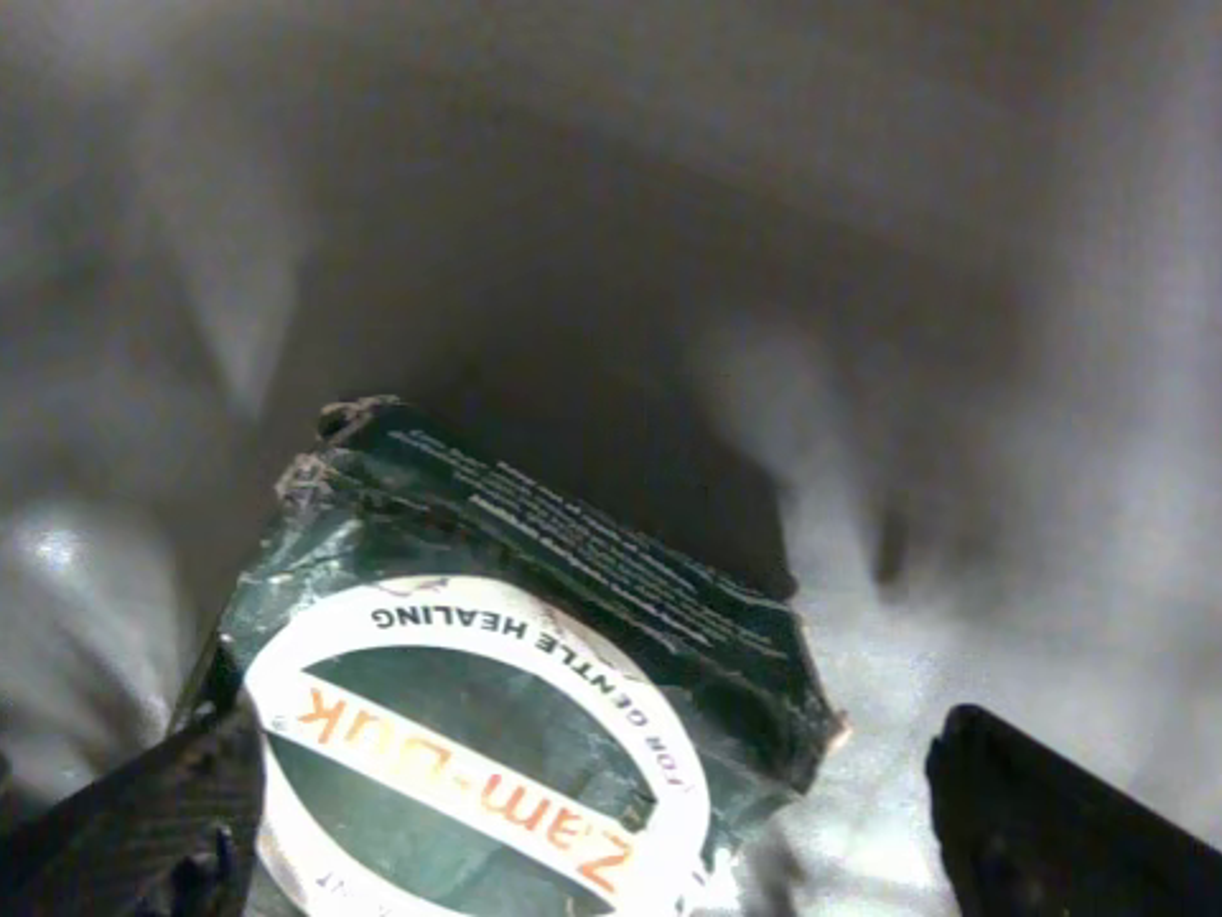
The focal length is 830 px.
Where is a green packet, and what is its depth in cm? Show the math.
Position in the image: (546, 711)
Edges: (229, 605), (727, 867)
Span in pixels = sqrt((727 - 229)^2 + (867 - 605)^2) = 563 px
True span: about 6.6 cm
Distance = focal length * true span / span in pixels = 830 * 6.6 / 563 = 9.7 cm
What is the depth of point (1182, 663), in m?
0.125
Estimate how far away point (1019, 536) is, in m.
0.118
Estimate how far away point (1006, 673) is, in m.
0.125
